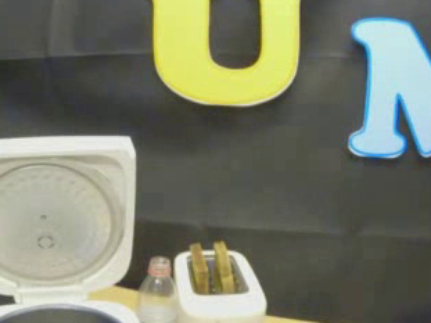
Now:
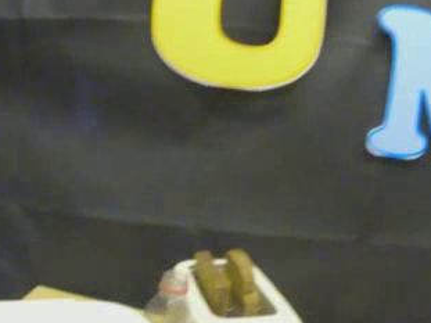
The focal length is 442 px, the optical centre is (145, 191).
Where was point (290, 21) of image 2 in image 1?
[269, 43]
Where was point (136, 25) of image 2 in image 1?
[143, 57]
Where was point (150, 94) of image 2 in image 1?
[159, 113]
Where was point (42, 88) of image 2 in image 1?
[70, 110]
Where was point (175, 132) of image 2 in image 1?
[174, 139]
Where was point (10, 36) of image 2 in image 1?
[42, 70]
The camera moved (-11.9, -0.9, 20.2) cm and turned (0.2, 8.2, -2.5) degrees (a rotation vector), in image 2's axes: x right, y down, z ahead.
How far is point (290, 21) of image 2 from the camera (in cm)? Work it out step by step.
Same point in image 1: (269, 43)
Lens distortion: too large to triangulate
Depth ≈ 67.2 cm
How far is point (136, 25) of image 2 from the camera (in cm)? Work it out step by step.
Same point in image 1: (143, 57)
Lens distortion: too large to triangulate
Depth ≈ 71.4 cm
